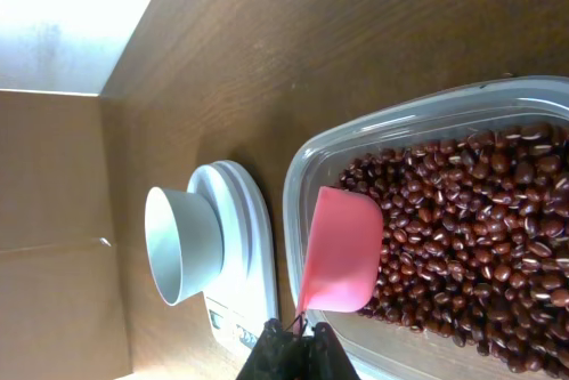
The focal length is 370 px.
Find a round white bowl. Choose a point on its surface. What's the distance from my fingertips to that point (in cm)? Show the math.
Where the fingertips would meet: at (305, 340), depth ≈ 9.5 cm
Round white bowl: at (184, 235), depth ≈ 33.2 cm
Ahead = object depth - fingertip depth = 33.2 - 9.5 = 23.7 cm
Right of the fingertips ≈ -10.9 cm
Down from the fingertips ≈ -0.7 cm
Distance = √(ahead² + right² + down²) = √(23.7² + (-10.9)² + (-0.7)²) = 26.1 cm
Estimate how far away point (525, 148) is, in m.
0.13
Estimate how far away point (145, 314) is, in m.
0.86
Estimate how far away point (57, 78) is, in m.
0.90
